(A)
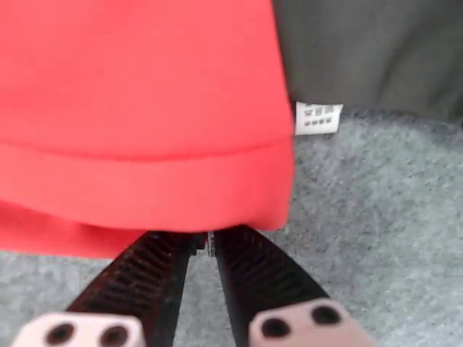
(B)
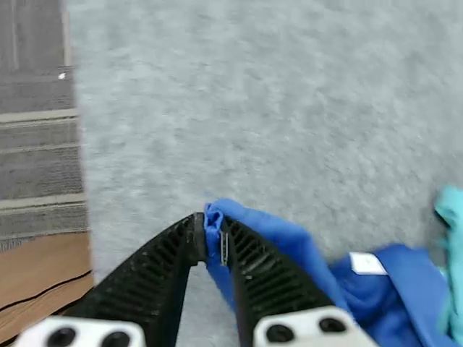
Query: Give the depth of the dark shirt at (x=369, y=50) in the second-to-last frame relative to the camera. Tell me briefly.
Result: Somewhere near 3.9 in.
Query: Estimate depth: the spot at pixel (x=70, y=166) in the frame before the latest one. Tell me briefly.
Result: 4.2 in or so.
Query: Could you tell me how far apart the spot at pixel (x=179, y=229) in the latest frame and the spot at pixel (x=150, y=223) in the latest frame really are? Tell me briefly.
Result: 5.3 in or so.
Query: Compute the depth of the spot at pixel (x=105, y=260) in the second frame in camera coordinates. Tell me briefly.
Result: 9.8 in or so.
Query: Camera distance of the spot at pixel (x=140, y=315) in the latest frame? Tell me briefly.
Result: Approximately 3.2 in.
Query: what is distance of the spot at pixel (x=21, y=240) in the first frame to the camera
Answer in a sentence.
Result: The depth is 4.3 in.
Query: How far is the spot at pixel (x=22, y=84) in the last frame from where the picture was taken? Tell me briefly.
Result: Around 41.8 in.
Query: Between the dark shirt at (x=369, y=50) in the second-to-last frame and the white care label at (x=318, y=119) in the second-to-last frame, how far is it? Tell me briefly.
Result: About 1.0 in.
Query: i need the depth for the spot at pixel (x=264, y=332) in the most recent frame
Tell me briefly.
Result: 2.9 in from the camera.
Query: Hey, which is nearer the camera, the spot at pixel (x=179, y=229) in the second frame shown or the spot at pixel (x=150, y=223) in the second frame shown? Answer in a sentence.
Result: The spot at pixel (x=179, y=229) in the second frame shown is in front.
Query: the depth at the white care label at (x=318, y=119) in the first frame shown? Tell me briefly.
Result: Depth: 4.4 in.
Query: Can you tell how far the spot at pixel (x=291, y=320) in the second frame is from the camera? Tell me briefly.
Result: Close to 3.0 in.
